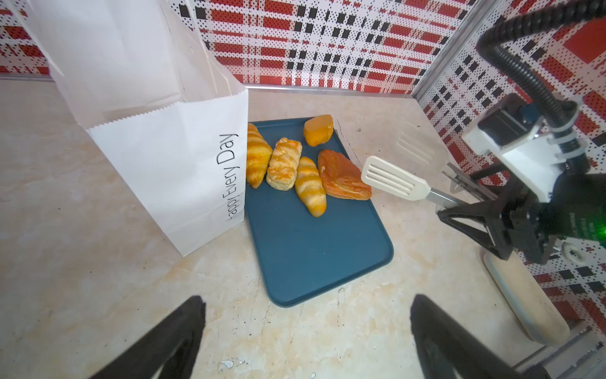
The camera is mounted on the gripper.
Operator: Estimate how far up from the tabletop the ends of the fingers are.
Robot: about 290 millimeters
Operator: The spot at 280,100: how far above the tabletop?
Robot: about 0 millimeters
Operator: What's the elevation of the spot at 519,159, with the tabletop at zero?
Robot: about 290 millimeters
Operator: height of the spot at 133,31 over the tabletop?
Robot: about 212 millimeters
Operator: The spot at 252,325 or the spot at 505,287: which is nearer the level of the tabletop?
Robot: the spot at 252,325
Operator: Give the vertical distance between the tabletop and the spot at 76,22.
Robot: about 227 millimeters
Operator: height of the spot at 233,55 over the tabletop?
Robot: about 47 millimeters
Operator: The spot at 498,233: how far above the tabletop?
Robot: about 238 millimeters
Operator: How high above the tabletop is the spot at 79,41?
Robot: about 210 millimeters
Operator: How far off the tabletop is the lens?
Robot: about 394 millimeters
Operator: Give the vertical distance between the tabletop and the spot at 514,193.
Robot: about 266 millimeters
